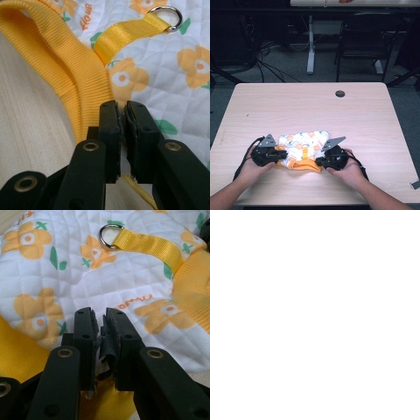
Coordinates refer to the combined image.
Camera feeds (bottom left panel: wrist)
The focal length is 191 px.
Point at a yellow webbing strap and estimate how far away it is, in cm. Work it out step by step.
Position in the image: (148, 247)
Opposite edges: (118, 234), (182, 261)
Apparent size = √((182 − 118)² + (261 − 234)²) = 69 px
Physical size ≈ 4.9 cm
Depth = focal length × physical size / apparent size = 191 × 4.9 / 69 = 13.6 cm
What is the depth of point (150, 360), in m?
0.07
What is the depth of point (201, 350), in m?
0.09
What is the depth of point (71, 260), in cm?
11.4
